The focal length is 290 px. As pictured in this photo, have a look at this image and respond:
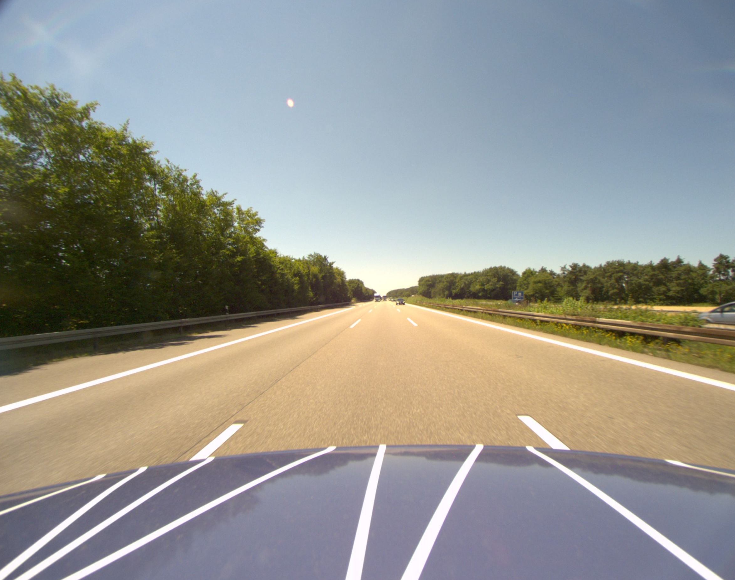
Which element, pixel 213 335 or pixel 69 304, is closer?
pixel 69 304

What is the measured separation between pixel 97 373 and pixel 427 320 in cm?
1659

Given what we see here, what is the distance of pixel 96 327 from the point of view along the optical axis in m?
12.0

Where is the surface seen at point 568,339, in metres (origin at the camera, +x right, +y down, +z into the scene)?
(7.07, 1.72, 9.58)

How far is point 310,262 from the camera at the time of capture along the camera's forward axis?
175ft

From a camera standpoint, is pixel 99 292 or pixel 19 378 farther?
pixel 99 292

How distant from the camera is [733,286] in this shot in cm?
7322

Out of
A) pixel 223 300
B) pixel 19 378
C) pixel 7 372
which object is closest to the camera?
pixel 19 378

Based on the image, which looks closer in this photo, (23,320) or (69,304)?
(23,320)

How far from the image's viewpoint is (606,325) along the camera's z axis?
8.34m

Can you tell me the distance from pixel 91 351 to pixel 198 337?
3.61 metres

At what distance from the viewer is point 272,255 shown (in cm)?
3096

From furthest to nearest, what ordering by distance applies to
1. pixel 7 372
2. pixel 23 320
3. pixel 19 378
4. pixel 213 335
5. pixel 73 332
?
pixel 213 335 → pixel 73 332 → pixel 23 320 → pixel 7 372 → pixel 19 378

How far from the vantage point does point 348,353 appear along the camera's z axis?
8.70m

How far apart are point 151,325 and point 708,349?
65.2ft

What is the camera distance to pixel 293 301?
3342cm

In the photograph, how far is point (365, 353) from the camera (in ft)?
28.1

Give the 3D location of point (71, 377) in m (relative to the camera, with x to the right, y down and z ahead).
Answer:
(-6.80, 2.04, 6.93)

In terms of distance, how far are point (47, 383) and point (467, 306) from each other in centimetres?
2280

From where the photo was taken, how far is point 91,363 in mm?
8523

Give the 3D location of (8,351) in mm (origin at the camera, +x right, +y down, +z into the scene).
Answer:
(-9169, 1591, 7825)

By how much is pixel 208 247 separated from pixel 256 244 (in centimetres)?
1045

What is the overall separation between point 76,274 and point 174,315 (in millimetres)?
4356
